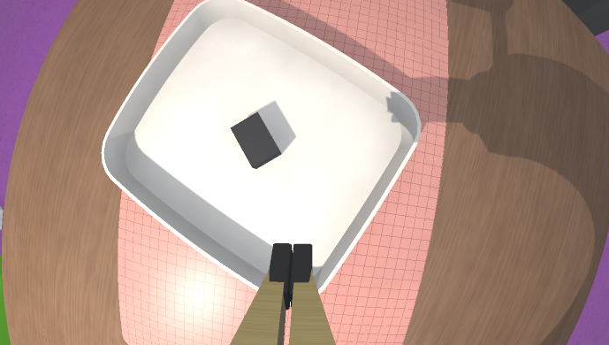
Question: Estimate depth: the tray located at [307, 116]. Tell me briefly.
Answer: 26.9cm, roughly.

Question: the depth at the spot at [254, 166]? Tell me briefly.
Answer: Close to 24.1cm.

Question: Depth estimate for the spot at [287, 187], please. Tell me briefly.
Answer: I'd say 26.5cm.

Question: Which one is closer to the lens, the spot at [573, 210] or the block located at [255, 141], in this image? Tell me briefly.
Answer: That's the block located at [255, 141].

